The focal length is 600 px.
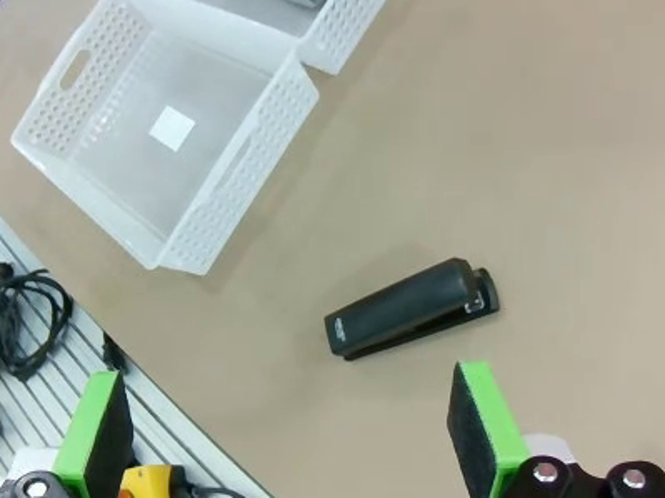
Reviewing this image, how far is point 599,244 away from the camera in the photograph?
1.305ft

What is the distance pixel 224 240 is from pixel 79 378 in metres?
0.366

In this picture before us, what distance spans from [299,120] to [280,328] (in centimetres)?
18.0

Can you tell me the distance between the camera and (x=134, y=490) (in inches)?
22.98

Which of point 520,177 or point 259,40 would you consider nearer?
point 520,177

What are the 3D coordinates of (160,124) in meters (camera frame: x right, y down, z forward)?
(-0.176, -0.128, 0.597)

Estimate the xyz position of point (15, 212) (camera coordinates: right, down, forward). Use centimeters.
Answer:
(-38.2, -4.1, 66.5)

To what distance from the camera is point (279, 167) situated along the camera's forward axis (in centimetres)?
52.3

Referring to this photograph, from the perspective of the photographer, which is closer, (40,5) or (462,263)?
(462,263)

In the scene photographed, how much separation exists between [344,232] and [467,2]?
0.751ft

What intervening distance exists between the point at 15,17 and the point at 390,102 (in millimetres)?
674

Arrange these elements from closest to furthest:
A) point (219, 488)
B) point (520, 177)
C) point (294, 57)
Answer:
point (520, 177), point (294, 57), point (219, 488)

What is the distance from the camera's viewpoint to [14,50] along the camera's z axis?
78.1 centimetres

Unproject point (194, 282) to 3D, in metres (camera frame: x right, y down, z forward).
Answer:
(-0.122, 0.030, 0.528)

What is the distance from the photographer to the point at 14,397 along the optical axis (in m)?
0.776

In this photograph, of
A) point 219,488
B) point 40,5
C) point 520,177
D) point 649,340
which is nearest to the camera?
point 649,340

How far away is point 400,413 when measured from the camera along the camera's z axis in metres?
0.424

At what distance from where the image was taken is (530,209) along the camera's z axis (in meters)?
0.424

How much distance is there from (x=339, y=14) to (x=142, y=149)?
0.831 feet

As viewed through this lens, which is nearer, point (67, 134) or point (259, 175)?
point (259, 175)

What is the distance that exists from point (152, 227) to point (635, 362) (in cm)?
43.1

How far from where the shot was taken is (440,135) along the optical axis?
1.539 feet

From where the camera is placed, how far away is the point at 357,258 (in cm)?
47.0
